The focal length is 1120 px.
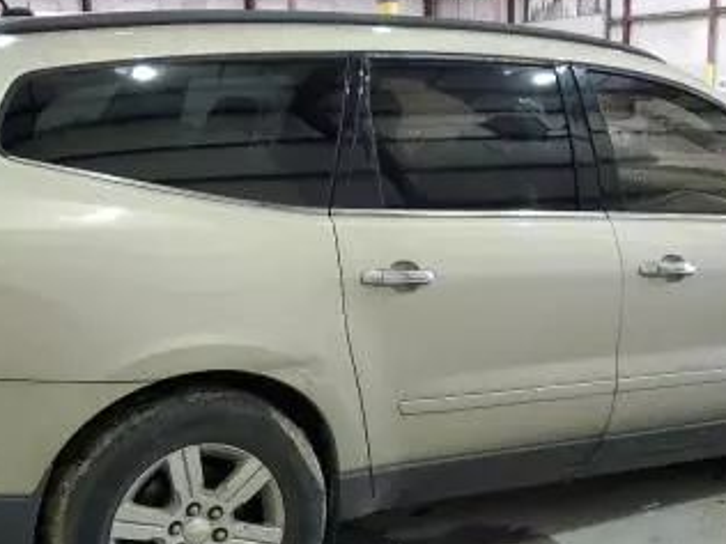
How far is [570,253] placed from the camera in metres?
3.14

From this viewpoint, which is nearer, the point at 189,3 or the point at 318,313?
the point at 318,313

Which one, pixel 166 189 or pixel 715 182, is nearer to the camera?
pixel 166 189

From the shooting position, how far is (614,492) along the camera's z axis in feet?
12.9

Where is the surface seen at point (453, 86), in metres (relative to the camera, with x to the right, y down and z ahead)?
(0.25, -0.51, 3.12)

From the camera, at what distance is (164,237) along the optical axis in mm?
2577

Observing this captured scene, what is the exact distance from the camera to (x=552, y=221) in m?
3.14

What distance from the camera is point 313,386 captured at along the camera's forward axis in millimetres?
2786

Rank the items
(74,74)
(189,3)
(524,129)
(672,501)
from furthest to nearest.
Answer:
1. (189,3)
2. (672,501)
3. (524,129)
4. (74,74)

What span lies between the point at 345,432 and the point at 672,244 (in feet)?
3.83

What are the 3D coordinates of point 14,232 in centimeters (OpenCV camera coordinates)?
(-75, -8, 242)

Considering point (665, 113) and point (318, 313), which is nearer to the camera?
point (318, 313)

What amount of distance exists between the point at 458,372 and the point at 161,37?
1.15 m

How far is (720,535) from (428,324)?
4.43 ft

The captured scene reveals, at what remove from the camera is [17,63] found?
2.59 m

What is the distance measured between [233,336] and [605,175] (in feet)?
4.20

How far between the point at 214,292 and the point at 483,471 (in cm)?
100

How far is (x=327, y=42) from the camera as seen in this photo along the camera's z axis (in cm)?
299

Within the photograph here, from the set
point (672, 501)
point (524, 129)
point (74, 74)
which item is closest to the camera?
point (74, 74)

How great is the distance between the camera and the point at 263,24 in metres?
2.94

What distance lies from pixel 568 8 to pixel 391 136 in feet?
97.2

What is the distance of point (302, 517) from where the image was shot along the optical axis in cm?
282

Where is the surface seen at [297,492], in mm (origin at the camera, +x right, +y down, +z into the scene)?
(-165, 556, 2797)
